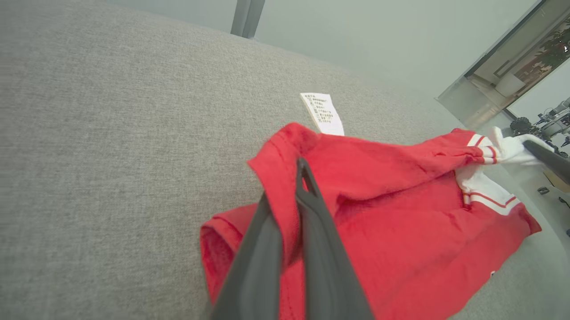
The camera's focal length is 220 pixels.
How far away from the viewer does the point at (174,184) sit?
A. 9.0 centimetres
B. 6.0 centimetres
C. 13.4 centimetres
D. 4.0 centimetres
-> C
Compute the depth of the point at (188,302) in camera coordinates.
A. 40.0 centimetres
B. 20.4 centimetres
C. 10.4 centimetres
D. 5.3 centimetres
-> C
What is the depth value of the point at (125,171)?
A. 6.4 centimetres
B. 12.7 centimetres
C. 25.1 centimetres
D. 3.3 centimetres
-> B
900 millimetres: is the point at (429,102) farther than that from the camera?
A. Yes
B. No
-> B
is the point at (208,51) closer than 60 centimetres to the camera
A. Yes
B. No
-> A
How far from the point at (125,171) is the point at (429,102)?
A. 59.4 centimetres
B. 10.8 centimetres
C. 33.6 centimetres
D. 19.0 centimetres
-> A
